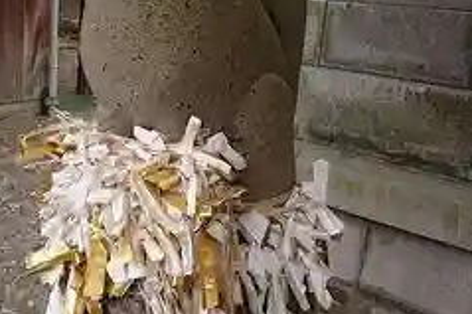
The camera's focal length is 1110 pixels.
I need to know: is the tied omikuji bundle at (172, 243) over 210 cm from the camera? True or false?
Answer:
false
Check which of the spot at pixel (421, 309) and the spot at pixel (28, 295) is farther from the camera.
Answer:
the spot at pixel (421, 309)
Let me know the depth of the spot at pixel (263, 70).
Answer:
roughly 149 cm
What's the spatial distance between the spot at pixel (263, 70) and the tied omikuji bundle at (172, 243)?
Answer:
roughly 29 cm
